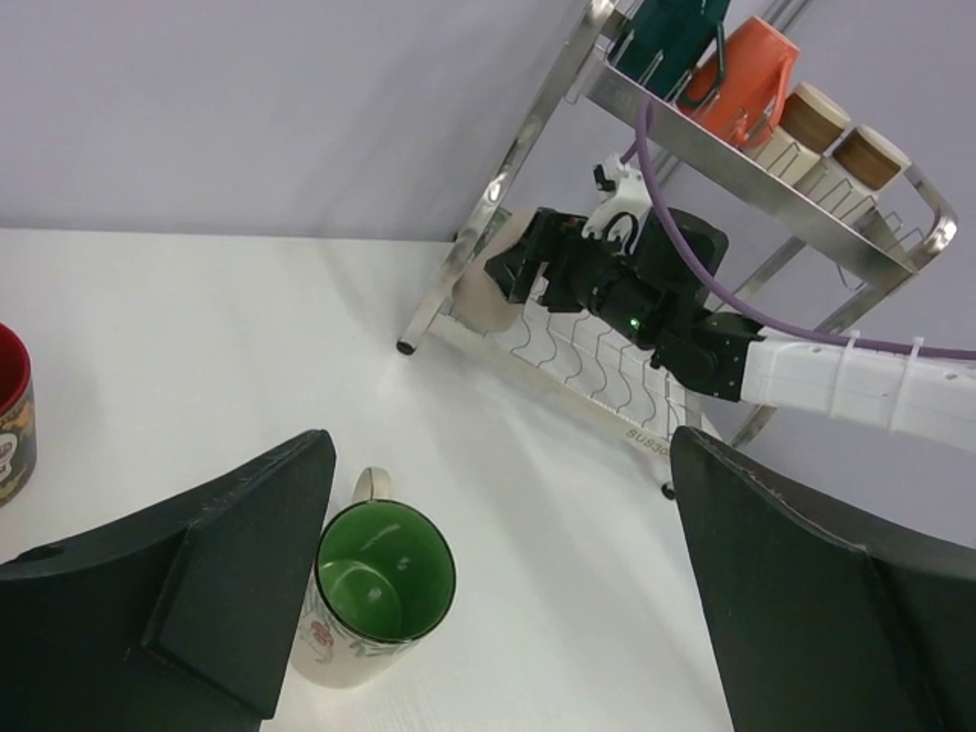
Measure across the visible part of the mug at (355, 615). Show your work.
Actual size ≈ 13.9 cm
Opposite edges: (311, 679), (423, 517)
Size in the image = √((423 − 311)² + (679 − 517)²) = 197 px
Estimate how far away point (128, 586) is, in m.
0.071
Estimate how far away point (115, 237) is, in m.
0.605
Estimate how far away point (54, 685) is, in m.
0.062
